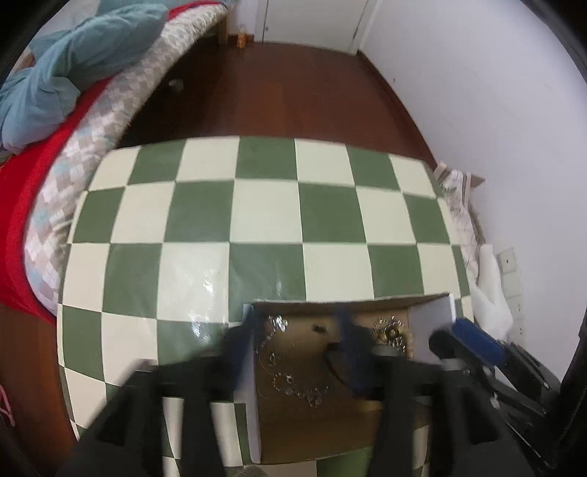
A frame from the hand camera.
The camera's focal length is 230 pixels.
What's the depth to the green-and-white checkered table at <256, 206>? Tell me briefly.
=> It's about 24.2 centimeters away.
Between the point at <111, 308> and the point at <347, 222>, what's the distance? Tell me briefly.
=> About 28.5 centimeters.
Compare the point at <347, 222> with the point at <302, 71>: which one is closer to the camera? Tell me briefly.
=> The point at <347, 222> is nearer.
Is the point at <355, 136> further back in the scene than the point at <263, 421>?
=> Yes.
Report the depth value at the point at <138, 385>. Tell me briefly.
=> Roughly 5.6 centimeters.
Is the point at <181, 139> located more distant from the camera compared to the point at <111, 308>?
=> Yes.
